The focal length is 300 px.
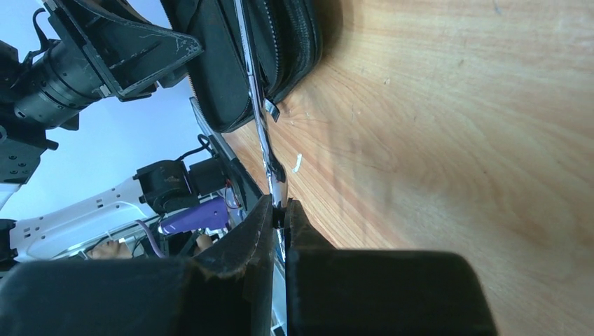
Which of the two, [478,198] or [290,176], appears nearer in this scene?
[478,198]

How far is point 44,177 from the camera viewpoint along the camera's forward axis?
2.348 feet

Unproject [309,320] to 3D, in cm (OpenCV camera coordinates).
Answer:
(0.2, 1.5, 2.9)

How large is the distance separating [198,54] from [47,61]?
144 millimetres

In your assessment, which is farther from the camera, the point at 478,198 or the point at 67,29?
the point at 67,29

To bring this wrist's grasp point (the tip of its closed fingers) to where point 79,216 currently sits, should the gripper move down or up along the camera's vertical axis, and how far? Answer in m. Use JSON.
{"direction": "down", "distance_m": 0.063}

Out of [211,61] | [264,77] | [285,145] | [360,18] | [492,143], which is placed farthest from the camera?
[211,61]

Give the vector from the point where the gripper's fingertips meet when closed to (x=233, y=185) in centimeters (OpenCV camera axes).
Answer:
(-10.0, 1.5, 37.7)

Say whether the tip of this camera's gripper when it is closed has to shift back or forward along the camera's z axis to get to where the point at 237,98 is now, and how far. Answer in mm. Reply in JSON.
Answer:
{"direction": "forward", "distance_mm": 90}

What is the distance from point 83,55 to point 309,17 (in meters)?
0.232

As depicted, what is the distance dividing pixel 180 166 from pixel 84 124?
35.2 cm

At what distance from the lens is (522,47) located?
6.4cm

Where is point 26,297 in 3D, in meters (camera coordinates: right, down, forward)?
(-0.028, 0.014, 0.031)

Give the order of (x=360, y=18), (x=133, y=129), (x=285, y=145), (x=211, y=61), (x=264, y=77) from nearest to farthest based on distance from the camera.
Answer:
(x=360, y=18) → (x=264, y=77) → (x=285, y=145) → (x=211, y=61) → (x=133, y=129)

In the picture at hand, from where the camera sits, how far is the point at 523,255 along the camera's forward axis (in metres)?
0.082

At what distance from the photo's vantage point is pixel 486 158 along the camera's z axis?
0.082 meters

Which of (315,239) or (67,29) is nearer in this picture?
(315,239)

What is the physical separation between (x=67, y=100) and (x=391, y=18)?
32.0cm

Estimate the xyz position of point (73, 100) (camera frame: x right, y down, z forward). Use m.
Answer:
(-0.216, -0.065, 0.291)

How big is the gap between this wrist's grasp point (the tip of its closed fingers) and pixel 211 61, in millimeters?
165

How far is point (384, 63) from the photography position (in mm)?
104

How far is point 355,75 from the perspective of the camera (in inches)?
4.75

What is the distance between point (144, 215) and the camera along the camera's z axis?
0.511 m

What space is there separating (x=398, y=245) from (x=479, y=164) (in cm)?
6.5

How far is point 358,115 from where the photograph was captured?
12.9 centimetres

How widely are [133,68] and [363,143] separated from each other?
0.229 m

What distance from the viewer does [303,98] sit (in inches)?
6.80
